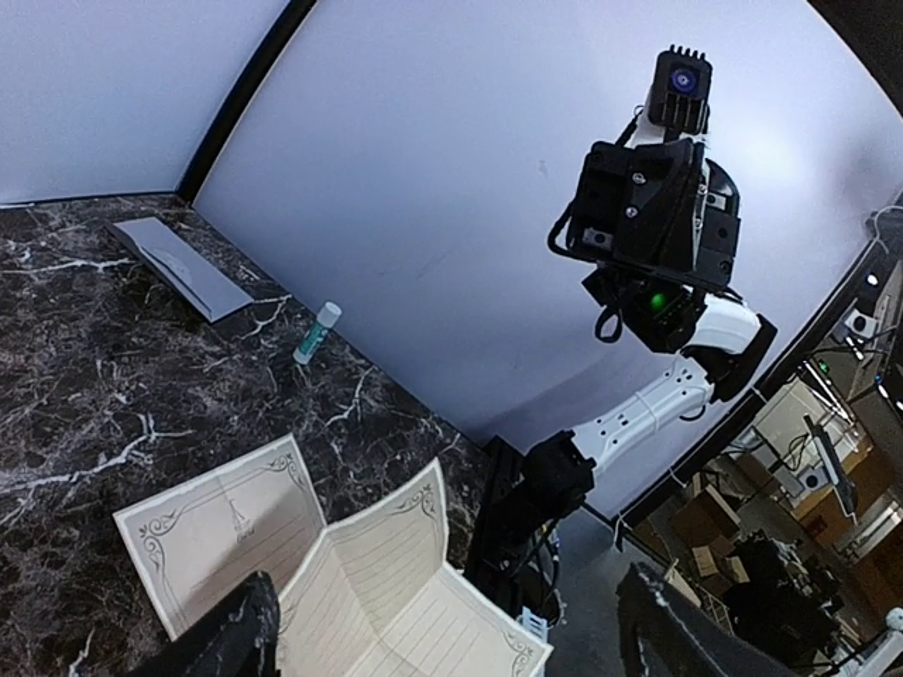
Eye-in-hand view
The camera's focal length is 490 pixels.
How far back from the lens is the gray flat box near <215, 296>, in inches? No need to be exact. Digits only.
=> 23
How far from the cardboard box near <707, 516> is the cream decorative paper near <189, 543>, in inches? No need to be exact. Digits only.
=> 148
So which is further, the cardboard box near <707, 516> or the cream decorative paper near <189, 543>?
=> cardboard box
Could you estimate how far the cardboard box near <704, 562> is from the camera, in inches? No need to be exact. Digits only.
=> 114
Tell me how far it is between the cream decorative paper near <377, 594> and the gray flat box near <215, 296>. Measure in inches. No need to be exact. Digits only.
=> 18
